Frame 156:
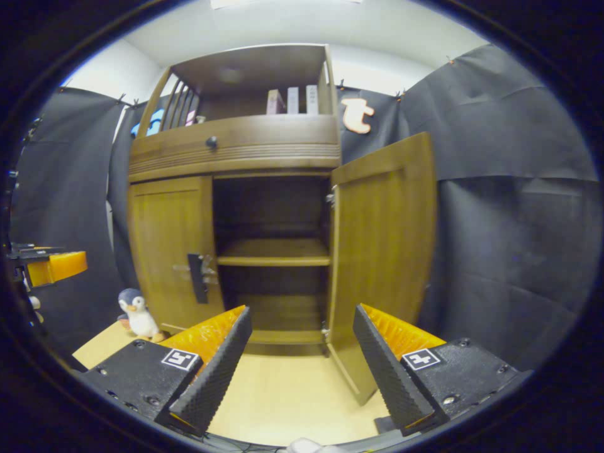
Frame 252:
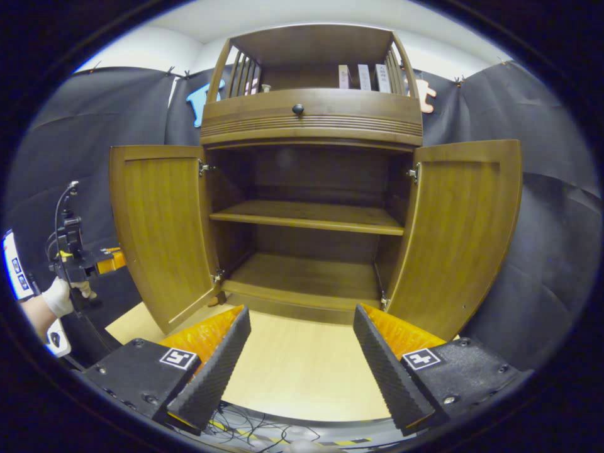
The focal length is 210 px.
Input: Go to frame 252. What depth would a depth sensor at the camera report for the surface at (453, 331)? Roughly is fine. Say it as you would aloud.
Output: Twenty centimetres
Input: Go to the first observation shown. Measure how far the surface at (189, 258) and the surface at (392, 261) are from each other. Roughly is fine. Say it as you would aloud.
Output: Forty-one centimetres
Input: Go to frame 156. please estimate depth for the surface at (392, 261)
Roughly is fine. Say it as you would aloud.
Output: Twenty-one centimetres
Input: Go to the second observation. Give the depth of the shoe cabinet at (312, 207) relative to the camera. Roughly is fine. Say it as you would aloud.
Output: Sixty-eight centimetres
